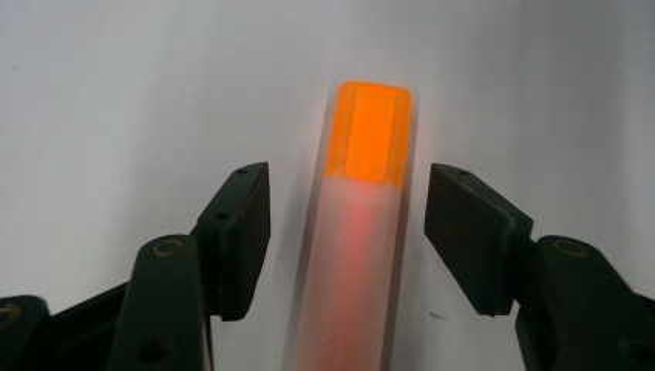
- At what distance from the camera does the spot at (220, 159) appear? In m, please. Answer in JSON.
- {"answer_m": 0.124}
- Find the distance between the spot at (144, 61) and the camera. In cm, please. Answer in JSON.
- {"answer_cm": 13.4}
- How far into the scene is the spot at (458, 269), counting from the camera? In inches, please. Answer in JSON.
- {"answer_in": 3.4}
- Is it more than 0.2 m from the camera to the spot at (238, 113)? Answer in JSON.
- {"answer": false}
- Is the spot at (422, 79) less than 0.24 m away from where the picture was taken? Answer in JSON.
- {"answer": true}
